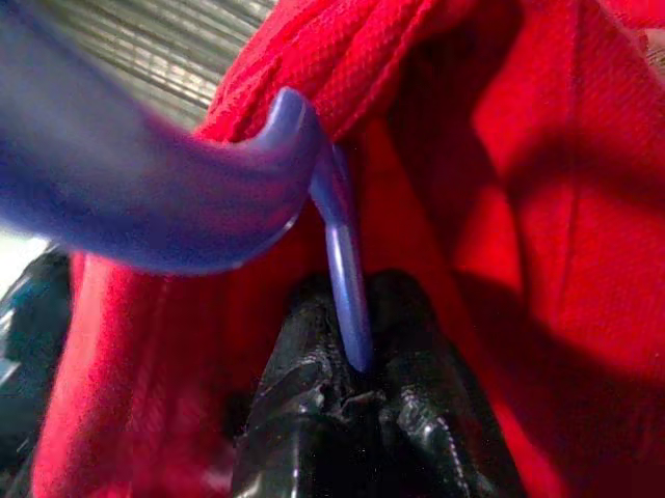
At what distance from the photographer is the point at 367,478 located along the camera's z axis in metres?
0.057

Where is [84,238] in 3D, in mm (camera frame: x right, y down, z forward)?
(-35, -1, 59)

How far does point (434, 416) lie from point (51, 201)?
0.192 ft

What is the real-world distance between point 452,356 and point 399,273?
20mm

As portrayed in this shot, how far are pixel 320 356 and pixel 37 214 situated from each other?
43mm

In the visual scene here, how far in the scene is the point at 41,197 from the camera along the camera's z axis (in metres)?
0.056

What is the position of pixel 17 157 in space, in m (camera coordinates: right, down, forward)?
(-0.040, -0.011, 0.054)

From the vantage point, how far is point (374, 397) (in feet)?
0.199

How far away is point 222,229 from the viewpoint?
0.071 metres

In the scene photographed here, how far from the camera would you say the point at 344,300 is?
0.220 feet

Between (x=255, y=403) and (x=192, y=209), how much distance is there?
1.24 inches

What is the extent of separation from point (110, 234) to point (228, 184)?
0.019 metres

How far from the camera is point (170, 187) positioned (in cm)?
6.4

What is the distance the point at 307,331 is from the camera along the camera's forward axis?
68 millimetres

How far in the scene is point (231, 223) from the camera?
0.233 feet

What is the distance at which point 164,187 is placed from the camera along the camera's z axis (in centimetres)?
6.4

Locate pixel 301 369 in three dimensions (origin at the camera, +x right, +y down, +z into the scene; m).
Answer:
(-0.005, 0.018, 0.062)

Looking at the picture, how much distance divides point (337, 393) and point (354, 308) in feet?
0.044
